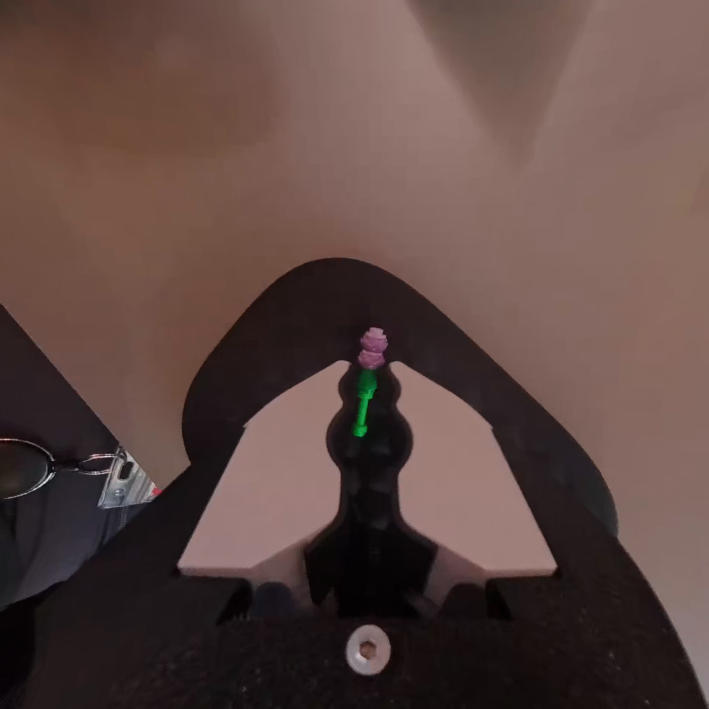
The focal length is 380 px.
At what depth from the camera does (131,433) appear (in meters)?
0.18

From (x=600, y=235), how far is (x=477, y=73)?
0.08 m

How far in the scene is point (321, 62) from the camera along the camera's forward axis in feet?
0.55

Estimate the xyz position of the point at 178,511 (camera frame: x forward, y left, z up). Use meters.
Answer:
(0.073, 0.034, -0.031)

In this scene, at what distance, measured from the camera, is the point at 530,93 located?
0.15m

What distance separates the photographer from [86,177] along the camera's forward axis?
186 mm

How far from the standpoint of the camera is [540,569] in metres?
0.06

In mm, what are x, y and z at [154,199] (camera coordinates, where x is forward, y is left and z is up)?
(181, 88, 67)

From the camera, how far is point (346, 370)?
120 millimetres

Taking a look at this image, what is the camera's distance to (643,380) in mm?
148

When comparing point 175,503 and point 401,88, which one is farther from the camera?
point 401,88

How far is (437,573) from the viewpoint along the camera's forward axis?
0.06 meters

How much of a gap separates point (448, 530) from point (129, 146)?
205 millimetres

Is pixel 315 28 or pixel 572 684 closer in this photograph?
pixel 572 684

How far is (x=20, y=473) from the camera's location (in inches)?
8.00

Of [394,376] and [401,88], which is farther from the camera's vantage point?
[401,88]

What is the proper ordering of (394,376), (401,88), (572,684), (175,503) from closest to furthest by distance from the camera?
1. (572,684)
2. (175,503)
3. (394,376)
4. (401,88)

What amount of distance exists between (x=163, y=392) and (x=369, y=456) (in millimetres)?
104

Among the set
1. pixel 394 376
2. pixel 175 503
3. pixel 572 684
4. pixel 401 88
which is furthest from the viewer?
pixel 401 88

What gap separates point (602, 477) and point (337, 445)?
116 mm

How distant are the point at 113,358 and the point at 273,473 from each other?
0.471ft

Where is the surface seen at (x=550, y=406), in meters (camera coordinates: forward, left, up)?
(0.154, -0.084, -0.024)

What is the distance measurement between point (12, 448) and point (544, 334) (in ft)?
0.88
